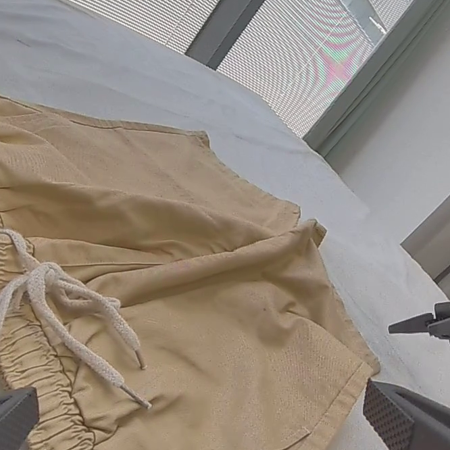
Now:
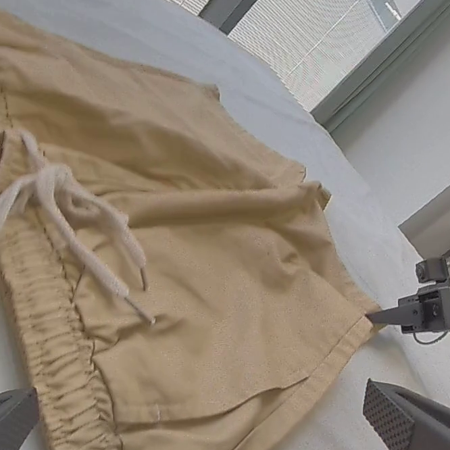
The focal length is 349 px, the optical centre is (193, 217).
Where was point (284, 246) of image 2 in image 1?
[280, 296]
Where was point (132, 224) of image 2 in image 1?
[125, 305]
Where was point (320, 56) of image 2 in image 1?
[309, 81]
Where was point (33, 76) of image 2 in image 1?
[17, 170]
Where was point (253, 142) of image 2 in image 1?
[245, 188]
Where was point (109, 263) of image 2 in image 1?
[103, 353]
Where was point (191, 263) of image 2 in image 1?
[187, 333]
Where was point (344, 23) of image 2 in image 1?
[330, 46]
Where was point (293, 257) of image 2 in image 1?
[291, 306]
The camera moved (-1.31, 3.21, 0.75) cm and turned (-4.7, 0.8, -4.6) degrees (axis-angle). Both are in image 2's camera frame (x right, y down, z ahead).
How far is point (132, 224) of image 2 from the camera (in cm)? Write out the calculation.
Same point in image 1: (125, 305)
Lens distortion: small
Corrected for the turn = (125, 305) rotated by (4.7, -0.8, 4.6) degrees = (115, 270)
Parallax in y = 270 − 224 = 46 px
Pixels from centre = 270 − 217 = 53 px
Depth = (focal length × move down − pixels from centre × move ahead) ÷ parallax = (349 × 3.21 − 53 × 0.75) ÷ 46 = (1120.29 − 39.75) ÷ 46 = 1080.54 ÷ 46 = 23.5 cm
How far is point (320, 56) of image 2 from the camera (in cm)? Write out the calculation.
Same point in image 1: (309, 81)
Lens distortion: too large to triangulate
Depth by eye ≈ 175.9 cm
